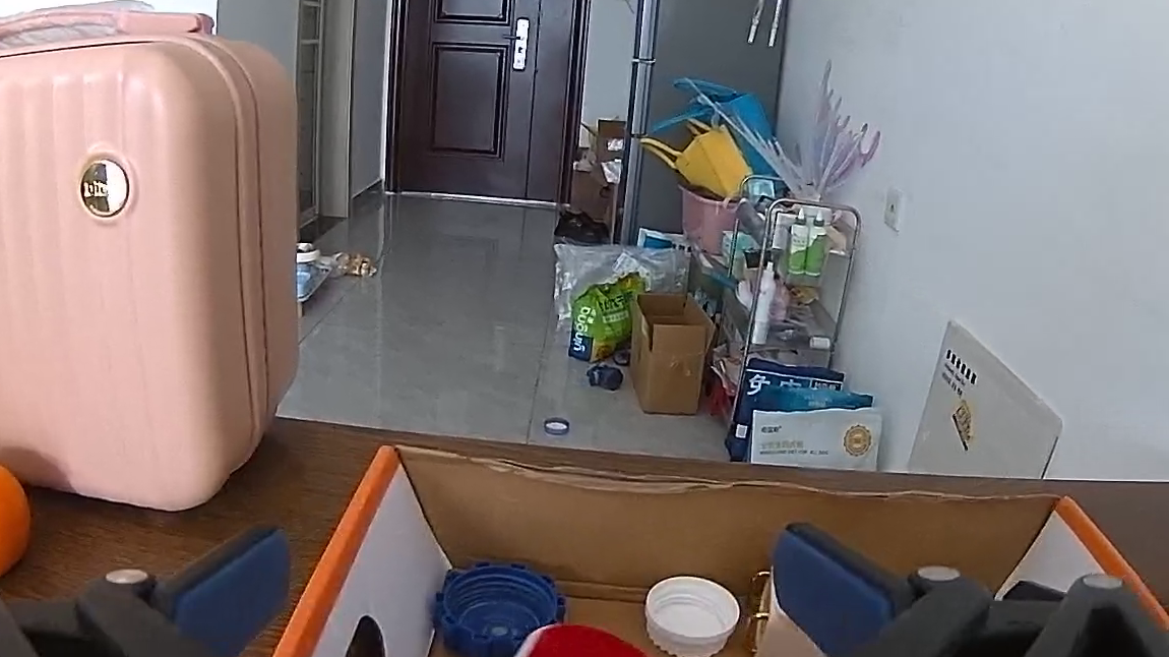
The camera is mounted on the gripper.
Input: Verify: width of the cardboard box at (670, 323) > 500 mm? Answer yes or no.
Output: no
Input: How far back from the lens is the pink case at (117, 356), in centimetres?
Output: The pink case at (117, 356) sits about 31.1 cm away.
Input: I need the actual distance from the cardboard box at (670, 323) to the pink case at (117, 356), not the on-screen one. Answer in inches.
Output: Approximately 80.3 in.
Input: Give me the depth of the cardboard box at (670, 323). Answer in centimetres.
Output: That's 226.0 cm.
